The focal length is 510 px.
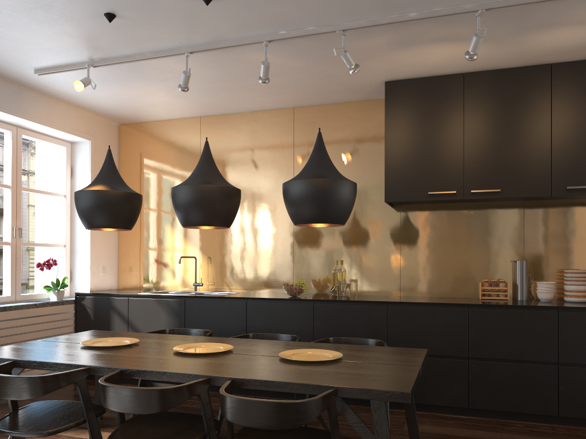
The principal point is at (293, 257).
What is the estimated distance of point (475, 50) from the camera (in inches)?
126

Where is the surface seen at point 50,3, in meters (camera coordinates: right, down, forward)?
(-1.49, -1.56, 3.10)

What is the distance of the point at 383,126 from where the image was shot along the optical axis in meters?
4.87

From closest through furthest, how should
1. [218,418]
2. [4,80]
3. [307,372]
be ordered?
[307,372] → [218,418] → [4,80]

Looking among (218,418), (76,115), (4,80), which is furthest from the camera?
(76,115)

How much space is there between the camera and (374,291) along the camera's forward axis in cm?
489

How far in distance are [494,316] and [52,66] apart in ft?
13.2

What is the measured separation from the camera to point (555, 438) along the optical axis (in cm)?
349

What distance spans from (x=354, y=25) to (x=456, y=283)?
2.47 m

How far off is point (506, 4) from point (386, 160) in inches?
62.4

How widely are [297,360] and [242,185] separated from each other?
299 centimetres

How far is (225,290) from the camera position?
539cm

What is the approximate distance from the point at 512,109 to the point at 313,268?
2271 mm

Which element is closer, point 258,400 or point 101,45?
point 258,400

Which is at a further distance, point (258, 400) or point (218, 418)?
point (218, 418)

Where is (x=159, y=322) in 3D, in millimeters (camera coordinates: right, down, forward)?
(-1277, 623, 4835)

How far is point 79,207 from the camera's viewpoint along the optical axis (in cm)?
309

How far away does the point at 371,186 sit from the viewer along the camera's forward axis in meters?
4.90

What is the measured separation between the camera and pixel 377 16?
10.7 ft

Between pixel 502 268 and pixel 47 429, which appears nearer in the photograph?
pixel 47 429

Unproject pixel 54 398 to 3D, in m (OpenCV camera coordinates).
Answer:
(-2.10, 1.24, 4.46)

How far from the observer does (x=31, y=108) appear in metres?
4.66

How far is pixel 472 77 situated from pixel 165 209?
3.38 meters
